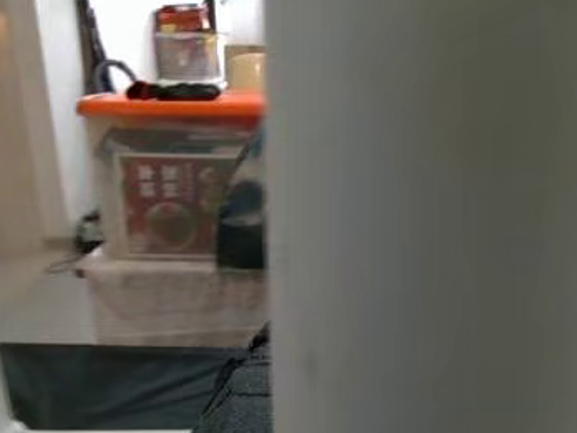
1. the depth at pixel (531,264)? Give it in inches. Round it. Reply in plain English.
The range from the camera to pixel (531,264) is 2 inches.
2. the depth at pixel (425,415)? Give it in inches. Round it. Reply in plain English.
The range from the camera to pixel (425,415) is 2 inches.
3. the depth at pixel (528,163)? Give it in inches. Round it. Reply in plain English.
The range from the camera to pixel (528,163) is 2 inches.
4. the depth at pixel (395,243)? Give it in inches. Round it. Reply in plain English.
The range from the camera to pixel (395,243) is 2 inches.
